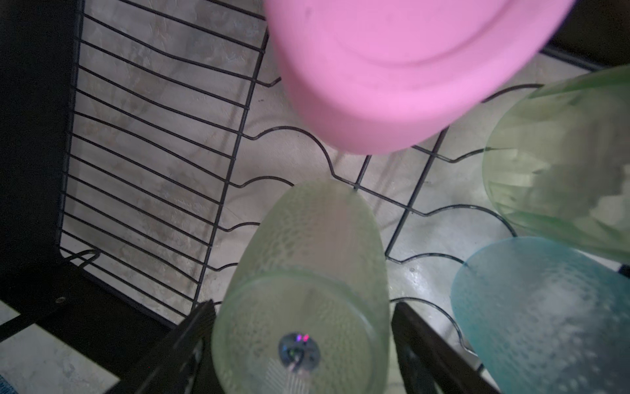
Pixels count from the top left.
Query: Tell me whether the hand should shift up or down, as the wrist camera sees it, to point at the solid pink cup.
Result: up
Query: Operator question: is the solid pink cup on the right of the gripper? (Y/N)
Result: Y.
